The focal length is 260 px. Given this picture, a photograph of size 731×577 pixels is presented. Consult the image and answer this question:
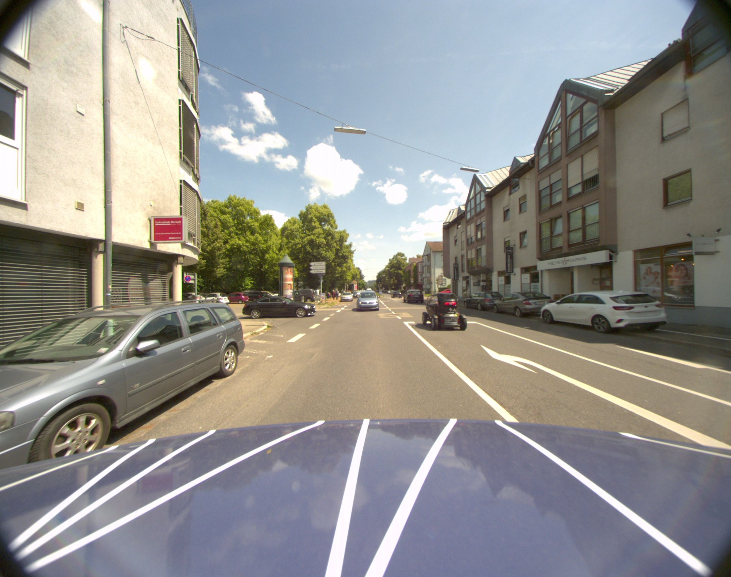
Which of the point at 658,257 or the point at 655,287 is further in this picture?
the point at 658,257

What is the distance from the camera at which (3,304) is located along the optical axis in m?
4.96

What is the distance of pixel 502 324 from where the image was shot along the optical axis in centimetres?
1301

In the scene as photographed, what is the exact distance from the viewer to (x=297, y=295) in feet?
109

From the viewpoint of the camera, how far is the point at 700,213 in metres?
9.72

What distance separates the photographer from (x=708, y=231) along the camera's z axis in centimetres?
946

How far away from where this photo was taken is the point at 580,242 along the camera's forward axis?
566 inches

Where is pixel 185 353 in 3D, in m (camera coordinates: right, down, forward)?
(-2.69, 0.92, 3.80)

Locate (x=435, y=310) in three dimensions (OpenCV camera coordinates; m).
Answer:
(2.69, 0.73, 10.03)

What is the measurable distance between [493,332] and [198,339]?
10165 mm

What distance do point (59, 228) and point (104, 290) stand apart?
5.02ft

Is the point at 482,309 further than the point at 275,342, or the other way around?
the point at 482,309

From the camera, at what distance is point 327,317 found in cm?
1689

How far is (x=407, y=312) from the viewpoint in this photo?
65.6ft

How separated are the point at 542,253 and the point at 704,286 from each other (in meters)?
8.21

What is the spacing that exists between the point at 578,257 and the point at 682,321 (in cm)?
543

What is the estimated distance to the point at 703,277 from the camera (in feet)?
31.6

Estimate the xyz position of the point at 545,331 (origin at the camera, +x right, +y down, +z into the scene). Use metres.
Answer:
(7.53, 1.69, 10.84)

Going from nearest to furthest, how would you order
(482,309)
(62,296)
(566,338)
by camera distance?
1. (62,296)
2. (566,338)
3. (482,309)

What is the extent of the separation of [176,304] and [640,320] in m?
15.4

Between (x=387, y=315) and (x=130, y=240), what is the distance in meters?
13.7

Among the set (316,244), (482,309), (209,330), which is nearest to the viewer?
(209,330)
